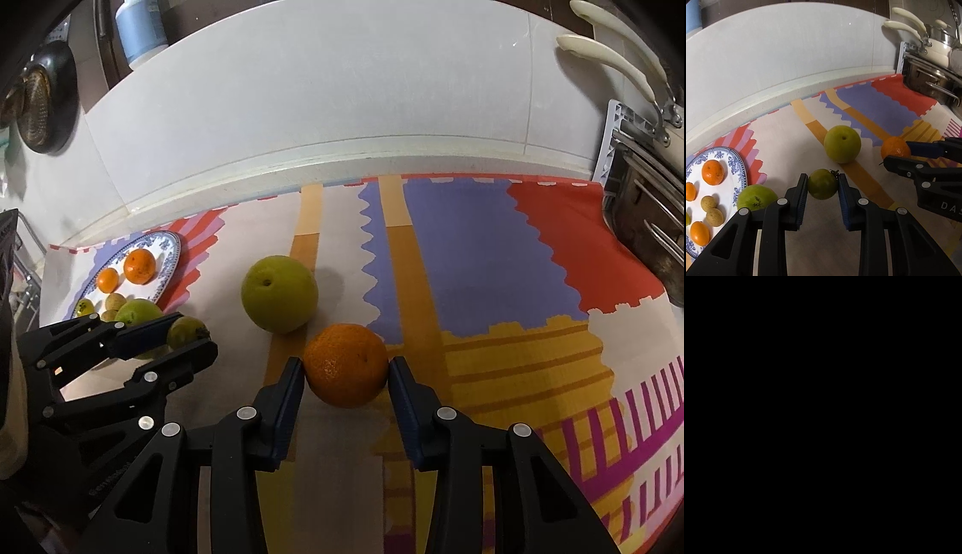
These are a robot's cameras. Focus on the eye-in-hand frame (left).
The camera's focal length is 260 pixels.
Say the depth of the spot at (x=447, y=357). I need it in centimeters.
14.8 centimeters.
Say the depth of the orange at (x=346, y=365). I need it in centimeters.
10.8 centimeters.
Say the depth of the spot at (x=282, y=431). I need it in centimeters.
7.6 centimeters.
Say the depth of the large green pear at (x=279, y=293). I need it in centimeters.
14.6 centimeters.
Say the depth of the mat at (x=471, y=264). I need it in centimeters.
19.3 centimeters.
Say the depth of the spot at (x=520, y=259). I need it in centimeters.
18.9 centimeters.
